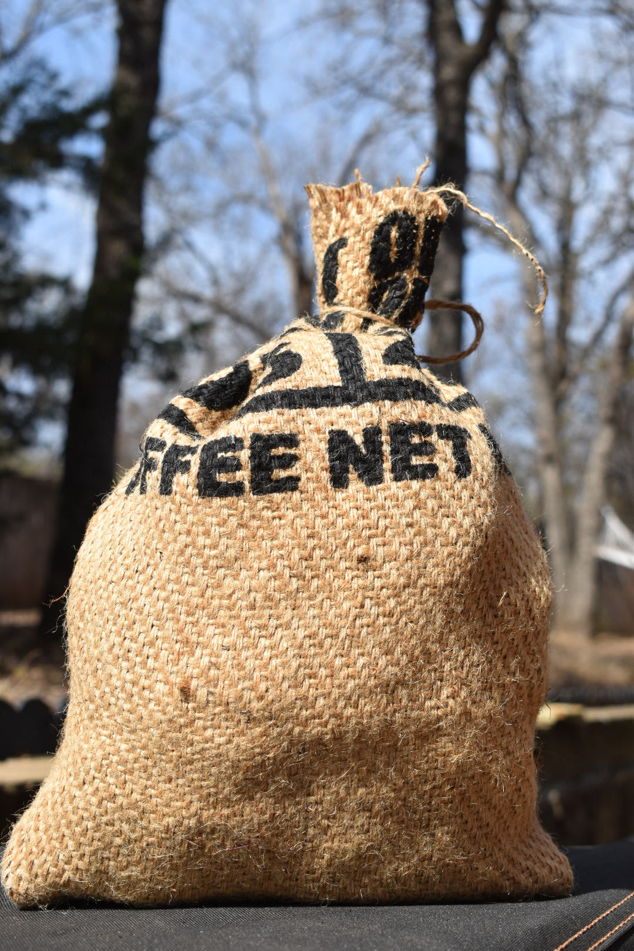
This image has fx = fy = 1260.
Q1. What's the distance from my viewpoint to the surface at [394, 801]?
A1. It's 53.4 cm away.

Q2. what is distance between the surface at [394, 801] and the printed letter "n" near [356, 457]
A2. Somewhere around 14.7 cm.

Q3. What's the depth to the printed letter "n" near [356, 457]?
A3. 53.6 cm or so.

